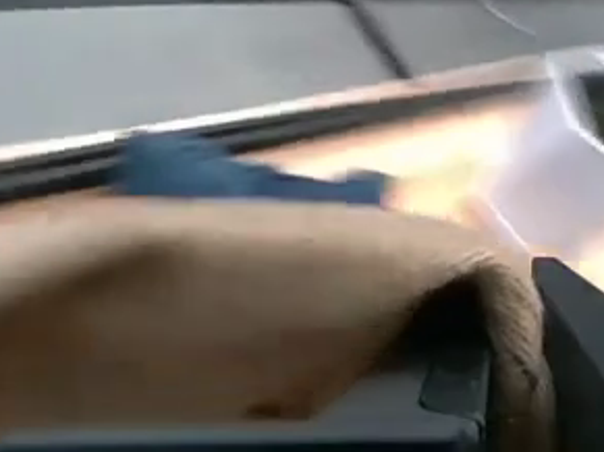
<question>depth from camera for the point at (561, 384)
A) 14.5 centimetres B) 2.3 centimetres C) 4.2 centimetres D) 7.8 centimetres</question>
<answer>D)</answer>
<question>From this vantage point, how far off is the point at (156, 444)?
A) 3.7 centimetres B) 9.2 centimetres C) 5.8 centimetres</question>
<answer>A)</answer>
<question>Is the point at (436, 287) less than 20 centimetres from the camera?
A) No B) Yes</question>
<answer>B)</answer>
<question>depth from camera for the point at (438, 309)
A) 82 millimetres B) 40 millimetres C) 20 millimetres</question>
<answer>A)</answer>
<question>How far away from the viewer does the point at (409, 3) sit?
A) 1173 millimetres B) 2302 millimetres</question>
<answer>B)</answer>
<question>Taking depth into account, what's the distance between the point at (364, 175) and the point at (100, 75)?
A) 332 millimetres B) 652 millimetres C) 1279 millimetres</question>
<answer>C)</answer>
